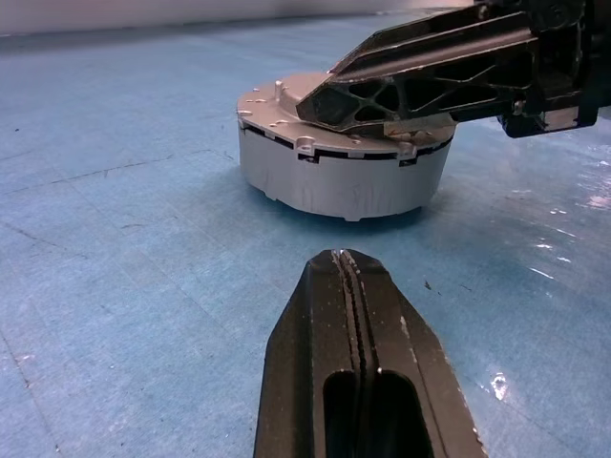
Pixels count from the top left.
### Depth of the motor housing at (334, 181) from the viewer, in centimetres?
Close to 14.1 cm.

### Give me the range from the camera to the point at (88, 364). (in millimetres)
Depth: 104 mm.

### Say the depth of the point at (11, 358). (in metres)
Looks like 0.104 m.

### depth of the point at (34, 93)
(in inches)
I'd estimate 11.2 in.

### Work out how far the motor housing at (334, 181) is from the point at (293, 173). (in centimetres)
The distance is about 1.6 cm.

